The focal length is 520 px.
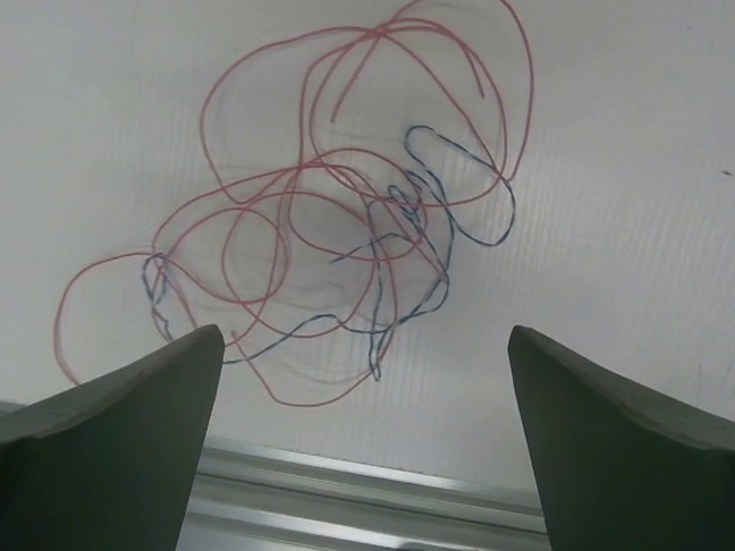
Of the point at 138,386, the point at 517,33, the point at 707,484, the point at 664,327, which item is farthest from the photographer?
the point at 664,327

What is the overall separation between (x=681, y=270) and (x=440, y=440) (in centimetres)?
14.8

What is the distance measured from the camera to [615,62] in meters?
0.233

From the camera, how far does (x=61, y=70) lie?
253mm

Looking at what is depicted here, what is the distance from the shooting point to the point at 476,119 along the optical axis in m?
0.242

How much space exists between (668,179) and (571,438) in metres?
0.186

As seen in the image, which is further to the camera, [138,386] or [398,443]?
[398,443]

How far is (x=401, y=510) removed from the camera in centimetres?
29.1

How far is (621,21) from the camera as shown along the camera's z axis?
229mm

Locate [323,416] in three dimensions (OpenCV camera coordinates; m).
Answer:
(-0.024, 0.077, 0.279)

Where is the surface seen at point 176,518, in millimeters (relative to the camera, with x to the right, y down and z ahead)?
(-43, 55, 116)

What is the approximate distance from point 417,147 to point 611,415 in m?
0.182

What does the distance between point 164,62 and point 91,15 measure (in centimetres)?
4.1

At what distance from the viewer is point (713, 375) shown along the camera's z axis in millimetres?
257

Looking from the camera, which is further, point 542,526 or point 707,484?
point 542,526

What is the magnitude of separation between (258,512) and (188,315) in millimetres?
122

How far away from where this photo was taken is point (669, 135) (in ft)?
0.778

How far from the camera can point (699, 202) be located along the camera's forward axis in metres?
0.242

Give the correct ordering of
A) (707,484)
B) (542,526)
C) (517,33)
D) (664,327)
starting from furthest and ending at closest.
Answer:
(542,526), (664,327), (517,33), (707,484)

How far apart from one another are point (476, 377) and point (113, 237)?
7.99 inches

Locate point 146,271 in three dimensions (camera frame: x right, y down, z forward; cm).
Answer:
(-11.6, -0.2, 27.0)

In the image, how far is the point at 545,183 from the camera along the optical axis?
24.6 centimetres

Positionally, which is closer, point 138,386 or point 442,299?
point 138,386
